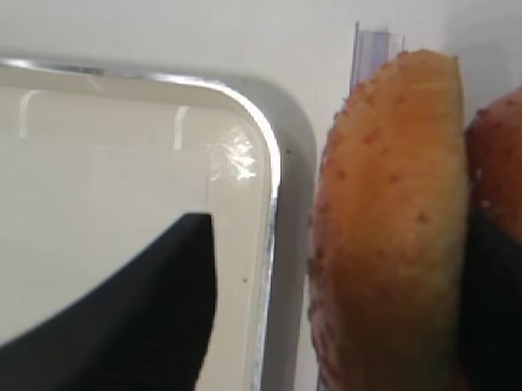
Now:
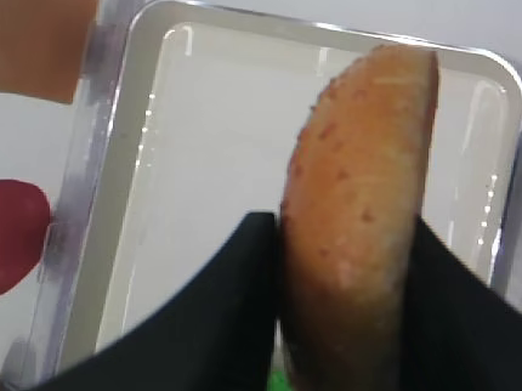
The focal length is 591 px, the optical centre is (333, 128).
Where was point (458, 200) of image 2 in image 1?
hidden
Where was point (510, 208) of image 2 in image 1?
[283, 305]
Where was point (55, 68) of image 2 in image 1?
out of view
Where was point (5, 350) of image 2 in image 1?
out of view
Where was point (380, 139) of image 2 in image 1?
moved
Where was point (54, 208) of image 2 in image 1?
out of view
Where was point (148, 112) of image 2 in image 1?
out of view
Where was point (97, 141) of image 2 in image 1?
out of view
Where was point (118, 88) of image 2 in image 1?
out of view
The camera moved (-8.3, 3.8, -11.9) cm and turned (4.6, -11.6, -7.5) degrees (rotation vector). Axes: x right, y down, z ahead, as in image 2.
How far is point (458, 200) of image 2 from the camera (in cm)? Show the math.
Same point in image 1: hidden, so can't triangulate
Depth ≈ 34.0 cm
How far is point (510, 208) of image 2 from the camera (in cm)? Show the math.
Same point in image 1: (283, 305)
Lens distortion: small
Corrected for the turn = (283, 305) rotated by (-4.6, 11.6, 7.5) degrees = (377, 358)
Shift in y = 358 - 208 = 150 px
Pixels from centre = 358 - 128 = 230 px
Depth = (focal length × move down - pixels from centre × move ahead) / shift = (591 × 3.8 - 230 × (-11.9)) / 150 = (2245.8 - (-2737)) / 150 = 4982.8 / 150 = 33.2 cm
